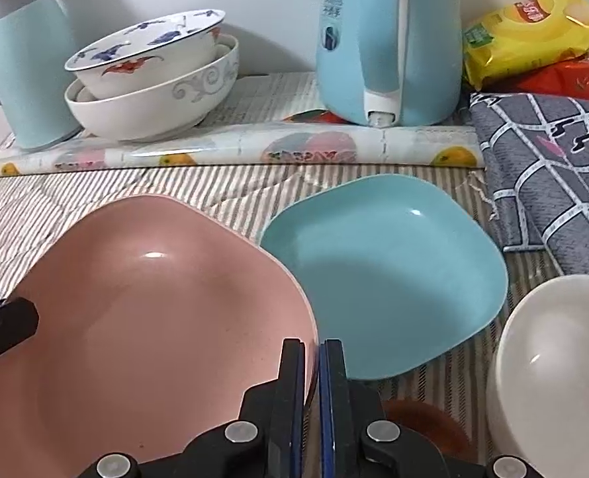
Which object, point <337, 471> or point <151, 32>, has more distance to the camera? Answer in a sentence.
Point <151, 32> is farther.
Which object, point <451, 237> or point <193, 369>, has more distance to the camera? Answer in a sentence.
Point <451, 237> is farther.
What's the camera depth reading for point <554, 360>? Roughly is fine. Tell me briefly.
Maybe 19 cm.
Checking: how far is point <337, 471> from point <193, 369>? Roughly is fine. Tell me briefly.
Somewhere around 10 cm.
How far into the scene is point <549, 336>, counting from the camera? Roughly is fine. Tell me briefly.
19 cm or so.
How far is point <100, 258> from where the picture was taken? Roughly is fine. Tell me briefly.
Roughly 18 cm from the viewpoint.
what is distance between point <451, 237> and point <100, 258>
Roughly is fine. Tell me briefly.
Approximately 22 cm.
